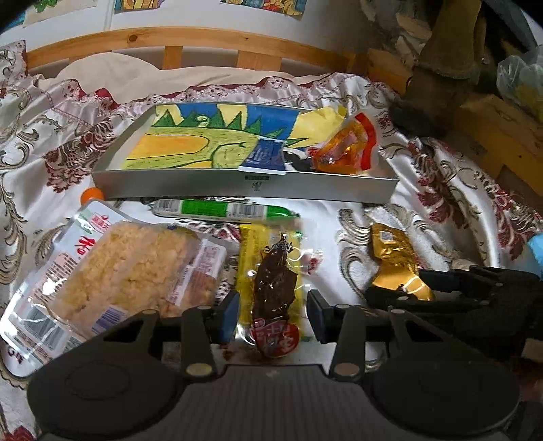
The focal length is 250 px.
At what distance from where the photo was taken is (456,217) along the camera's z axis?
0.298 m

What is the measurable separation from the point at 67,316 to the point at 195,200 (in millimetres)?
155

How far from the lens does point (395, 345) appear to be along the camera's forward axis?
6.9cm

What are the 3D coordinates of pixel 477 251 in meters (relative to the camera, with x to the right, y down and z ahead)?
(0.266, 0.021, 0.248)

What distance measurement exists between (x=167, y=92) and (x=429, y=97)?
1.660 feet

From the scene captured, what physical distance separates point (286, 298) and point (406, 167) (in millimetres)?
337

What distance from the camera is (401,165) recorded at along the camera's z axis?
1.217 feet

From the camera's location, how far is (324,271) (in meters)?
0.223

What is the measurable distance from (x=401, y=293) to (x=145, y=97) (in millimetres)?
558

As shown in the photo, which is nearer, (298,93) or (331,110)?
(331,110)

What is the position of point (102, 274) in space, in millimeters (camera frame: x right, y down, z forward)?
(-110, 25, 133)

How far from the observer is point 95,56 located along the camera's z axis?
352 mm

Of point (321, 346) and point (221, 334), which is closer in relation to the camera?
point (221, 334)

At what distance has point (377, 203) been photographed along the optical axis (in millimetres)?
283

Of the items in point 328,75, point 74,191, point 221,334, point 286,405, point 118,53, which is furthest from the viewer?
point 328,75

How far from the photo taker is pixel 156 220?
22.0cm

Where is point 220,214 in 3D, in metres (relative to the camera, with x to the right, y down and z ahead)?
(-0.048, -0.019, 0.223)

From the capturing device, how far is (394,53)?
1.549 ft

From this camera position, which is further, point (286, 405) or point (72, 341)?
point (72, 341)

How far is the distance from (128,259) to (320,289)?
152mm

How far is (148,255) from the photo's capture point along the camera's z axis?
0.150 meters

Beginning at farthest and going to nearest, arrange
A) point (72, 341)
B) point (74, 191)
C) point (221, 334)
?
point (74, 191) → point (72, 341) → point (221, 334)

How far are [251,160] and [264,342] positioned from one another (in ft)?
0.593
